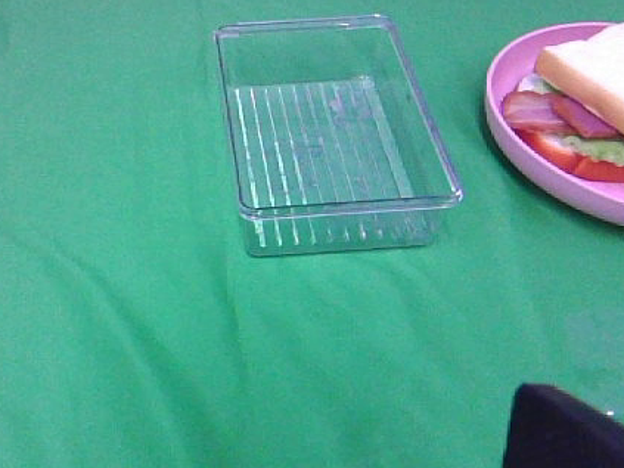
Query: Measured only along the gripper's pointing direction, how far away from the fingertips is the tray at (x=342, y=228)? Tell me briefly.
Result: The tray at (x=342, y=228) is 33.0 centimeters ahead.
Query: In which direction and by how much should the end effector translate sideways to align with the tray at (x=342, y=228)? Tell me briefly.
Result: From here, 8.7 centimeters to the right.
